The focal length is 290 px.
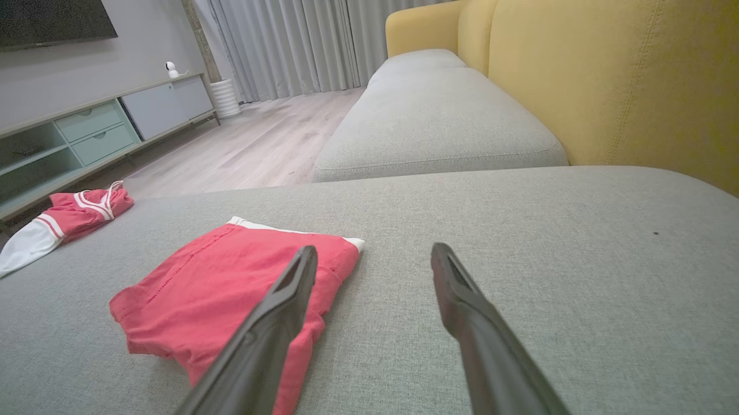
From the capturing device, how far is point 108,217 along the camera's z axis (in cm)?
47.8

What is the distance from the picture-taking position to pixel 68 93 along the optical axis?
1.86 m

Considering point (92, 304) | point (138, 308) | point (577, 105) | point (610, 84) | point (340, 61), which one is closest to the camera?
point (138, 308)

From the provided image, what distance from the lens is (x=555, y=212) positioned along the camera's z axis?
304 millimetres

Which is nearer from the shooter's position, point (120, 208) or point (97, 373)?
point (97, 373)

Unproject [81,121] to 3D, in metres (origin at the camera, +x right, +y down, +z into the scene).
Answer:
(-1.765, -0.673, 1.658)

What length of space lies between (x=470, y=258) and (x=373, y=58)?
366.4cm

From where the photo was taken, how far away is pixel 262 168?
5.487 feet

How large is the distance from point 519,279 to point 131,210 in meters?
0.64

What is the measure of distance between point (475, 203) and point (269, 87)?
4.07 m

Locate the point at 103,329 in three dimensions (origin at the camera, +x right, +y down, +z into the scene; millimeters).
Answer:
(-257, 96, 263)

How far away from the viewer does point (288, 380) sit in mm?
179

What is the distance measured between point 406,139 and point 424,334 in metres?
0.51

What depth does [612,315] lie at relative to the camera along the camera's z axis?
201 mm

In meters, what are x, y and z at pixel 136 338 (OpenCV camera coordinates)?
(-0.161, 0.074, 0.191)

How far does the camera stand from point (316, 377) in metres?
0.20

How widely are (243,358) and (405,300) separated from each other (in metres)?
0.18

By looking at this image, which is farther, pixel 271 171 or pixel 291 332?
pixel 271 171

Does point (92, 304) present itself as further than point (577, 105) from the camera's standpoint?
No

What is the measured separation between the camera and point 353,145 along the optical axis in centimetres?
65.6

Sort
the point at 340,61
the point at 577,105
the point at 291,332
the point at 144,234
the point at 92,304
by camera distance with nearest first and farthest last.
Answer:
the point at 291,332, the point at 92,304, the point at 144,234, the point at 577,105, the point at 340,61

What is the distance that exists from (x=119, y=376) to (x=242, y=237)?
149mm

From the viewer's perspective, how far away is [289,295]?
0.08 metres
